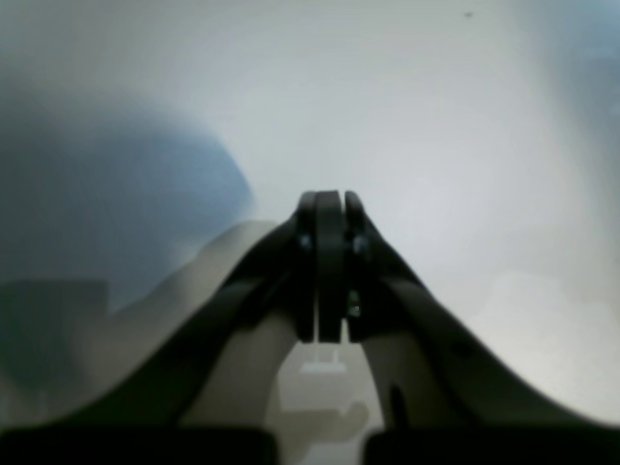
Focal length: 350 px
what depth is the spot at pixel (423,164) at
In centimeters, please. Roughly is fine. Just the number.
15
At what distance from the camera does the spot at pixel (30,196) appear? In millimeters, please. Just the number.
145
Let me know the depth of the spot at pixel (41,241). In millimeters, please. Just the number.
144
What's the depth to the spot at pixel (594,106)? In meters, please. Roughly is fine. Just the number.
0.16
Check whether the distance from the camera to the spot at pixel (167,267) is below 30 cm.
Yes
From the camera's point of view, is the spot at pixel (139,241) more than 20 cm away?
No
